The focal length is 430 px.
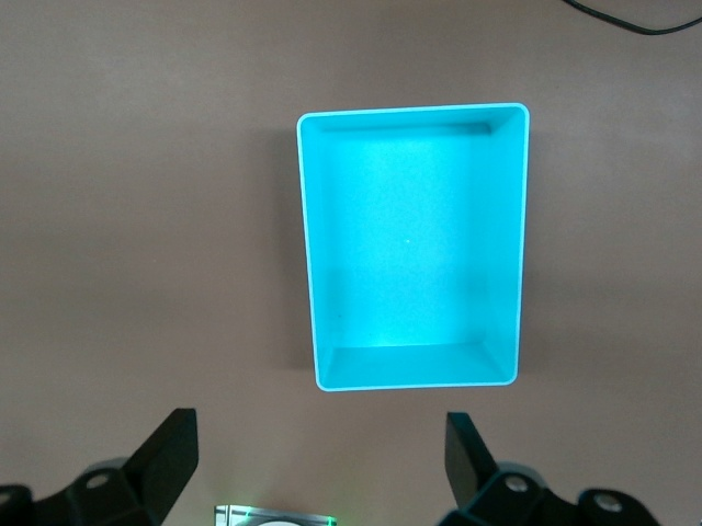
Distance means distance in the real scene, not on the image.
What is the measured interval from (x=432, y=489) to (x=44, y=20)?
0.837m

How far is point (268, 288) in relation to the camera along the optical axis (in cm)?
59.1

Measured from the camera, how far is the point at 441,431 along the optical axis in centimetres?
63.8

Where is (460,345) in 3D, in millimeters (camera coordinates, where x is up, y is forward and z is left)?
(-114, 595, -149)

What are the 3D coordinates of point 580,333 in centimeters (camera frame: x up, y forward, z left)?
(-9.8, 59.9, -32.3)

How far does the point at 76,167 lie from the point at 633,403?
33.60 inches

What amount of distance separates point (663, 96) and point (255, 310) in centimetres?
59.8

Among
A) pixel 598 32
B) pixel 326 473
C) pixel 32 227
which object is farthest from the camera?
pixel 326 473

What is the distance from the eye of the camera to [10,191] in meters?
0.565

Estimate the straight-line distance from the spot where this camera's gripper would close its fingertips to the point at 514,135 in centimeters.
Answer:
41.1

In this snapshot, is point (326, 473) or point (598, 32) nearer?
point (598, 32)

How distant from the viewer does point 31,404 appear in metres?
0.639

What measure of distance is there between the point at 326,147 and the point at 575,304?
404 millimetres

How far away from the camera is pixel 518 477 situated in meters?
0.105

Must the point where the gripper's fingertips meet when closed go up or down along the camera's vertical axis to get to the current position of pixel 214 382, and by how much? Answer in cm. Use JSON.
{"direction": "down", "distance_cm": 11.6}

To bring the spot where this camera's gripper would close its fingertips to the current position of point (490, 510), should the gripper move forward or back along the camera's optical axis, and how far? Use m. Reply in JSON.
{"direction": "back", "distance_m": 0.070}

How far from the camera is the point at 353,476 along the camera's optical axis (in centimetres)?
66.0

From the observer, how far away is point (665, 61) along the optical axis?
20.34 inches

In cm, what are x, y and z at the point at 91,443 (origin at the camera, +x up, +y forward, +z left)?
(-27.8, 65.3, 40.7)

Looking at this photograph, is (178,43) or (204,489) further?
(204,489)

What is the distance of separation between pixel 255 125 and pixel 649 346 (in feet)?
2.060

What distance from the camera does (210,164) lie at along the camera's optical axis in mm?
554

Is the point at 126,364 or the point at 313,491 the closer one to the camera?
the point at 126,364

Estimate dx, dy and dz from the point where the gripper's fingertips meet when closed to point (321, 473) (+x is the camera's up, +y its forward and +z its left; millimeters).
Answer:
(-267, 496, 39)

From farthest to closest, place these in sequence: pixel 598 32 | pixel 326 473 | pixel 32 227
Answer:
pixel 326 473, pixel 32 227, pixel 598 32

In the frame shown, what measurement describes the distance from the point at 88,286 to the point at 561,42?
0.702 metres

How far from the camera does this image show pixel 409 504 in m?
0.670
